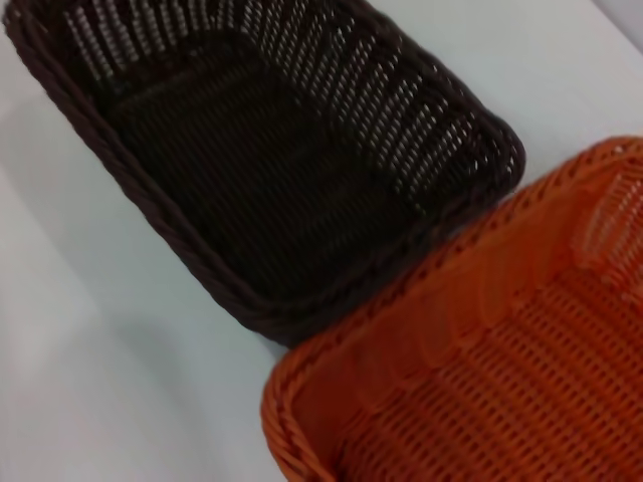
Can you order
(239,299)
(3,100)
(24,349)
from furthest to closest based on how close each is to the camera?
(3,100)
(24,349)
(239,299)

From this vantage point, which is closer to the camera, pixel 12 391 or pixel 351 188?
pixel 12 391

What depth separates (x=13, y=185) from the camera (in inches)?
16.32

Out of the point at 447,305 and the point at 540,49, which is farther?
the point at 540,49

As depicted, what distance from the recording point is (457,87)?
1.255 ft

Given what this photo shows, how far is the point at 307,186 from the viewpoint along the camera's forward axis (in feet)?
1.42

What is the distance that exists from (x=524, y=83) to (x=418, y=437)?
0.32m

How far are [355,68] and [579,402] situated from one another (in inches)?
10.19

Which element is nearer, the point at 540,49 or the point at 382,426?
the point at 382,426

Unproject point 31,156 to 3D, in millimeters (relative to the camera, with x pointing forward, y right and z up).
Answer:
(428, -206, 60)

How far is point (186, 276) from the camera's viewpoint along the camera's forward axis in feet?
1.28

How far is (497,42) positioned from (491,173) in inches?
8.91

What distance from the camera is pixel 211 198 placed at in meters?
0.42

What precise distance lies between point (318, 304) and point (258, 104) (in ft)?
0.77

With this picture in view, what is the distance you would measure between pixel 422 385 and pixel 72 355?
0.20 metres

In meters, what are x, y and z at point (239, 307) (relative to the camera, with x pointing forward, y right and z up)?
(0.279, -0.041, -0.030)

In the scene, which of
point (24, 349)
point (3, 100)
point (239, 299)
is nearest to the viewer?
point (239, 299)

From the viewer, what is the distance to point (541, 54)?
532mm

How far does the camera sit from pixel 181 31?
0.48m

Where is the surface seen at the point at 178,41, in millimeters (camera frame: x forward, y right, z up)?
(477, -117, 156)

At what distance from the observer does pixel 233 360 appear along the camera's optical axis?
0.36 meters

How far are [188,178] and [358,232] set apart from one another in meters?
0.12

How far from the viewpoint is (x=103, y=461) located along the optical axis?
33.0 cm
